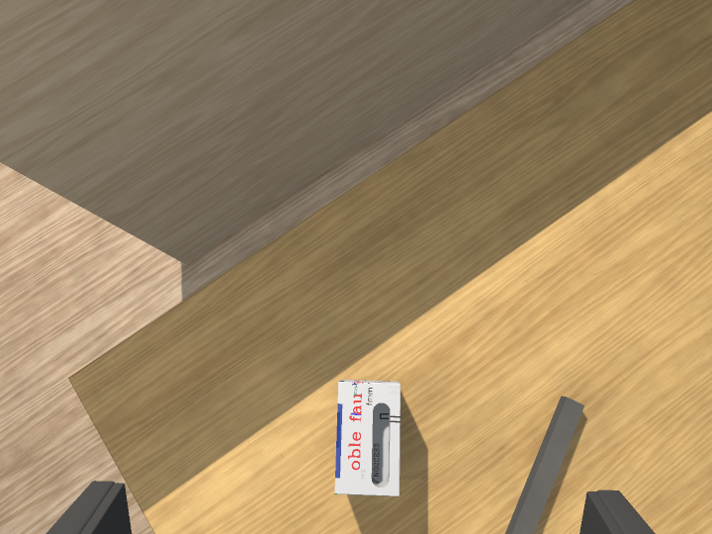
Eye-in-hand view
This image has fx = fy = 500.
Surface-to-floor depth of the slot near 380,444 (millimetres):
20 mm
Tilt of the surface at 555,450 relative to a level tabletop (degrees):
0°
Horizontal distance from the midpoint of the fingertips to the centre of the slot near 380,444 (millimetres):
29 mm
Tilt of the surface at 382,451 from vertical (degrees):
90°
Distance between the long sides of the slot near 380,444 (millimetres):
13 mm
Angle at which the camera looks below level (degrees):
79°
